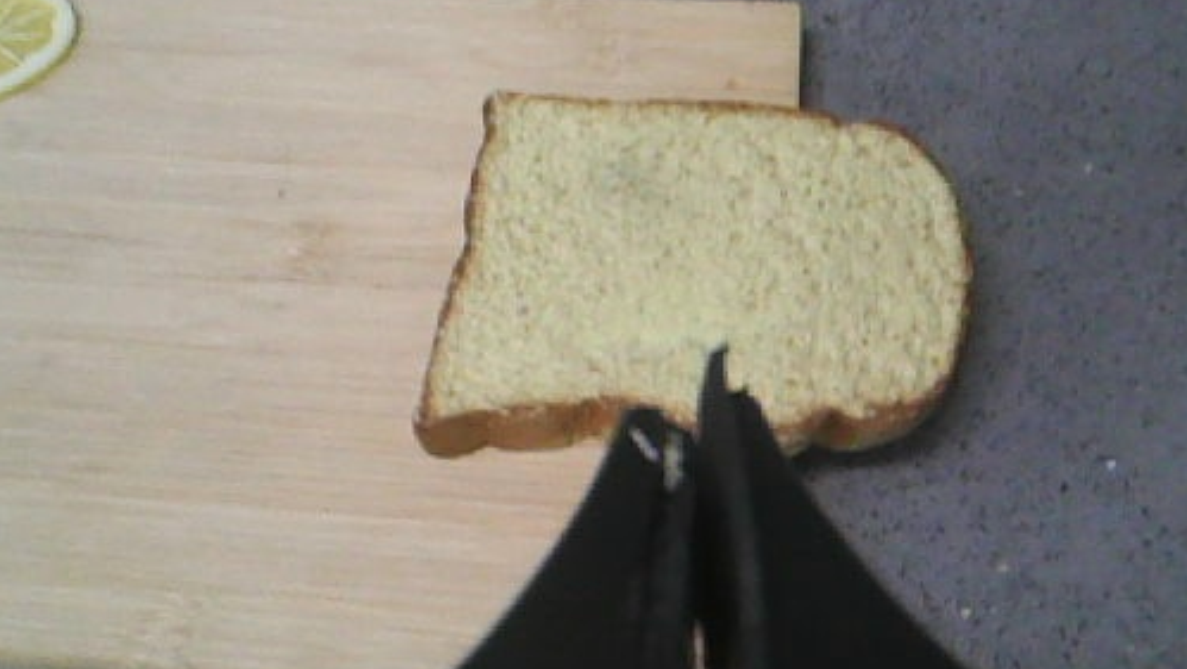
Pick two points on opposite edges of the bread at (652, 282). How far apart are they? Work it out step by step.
True size: about 13.8 cm
Opposite edges: (454, 274), (967, 295)
Size in pixels = sqrt((967 - 454)^2 + (295 - 274)^2) = 513 px
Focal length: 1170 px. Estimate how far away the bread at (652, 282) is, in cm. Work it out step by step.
Depth = focal length * true size / size in pixels = 1170 * 13.8 / 513 = 31.5 cm
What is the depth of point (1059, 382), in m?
0.33
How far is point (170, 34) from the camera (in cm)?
40.8
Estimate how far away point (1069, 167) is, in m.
0.38
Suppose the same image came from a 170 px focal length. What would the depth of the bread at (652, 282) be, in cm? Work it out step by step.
Depth = focal length * true size / size in pixels = 170 * 13.8 / 513 = 4.6 cm
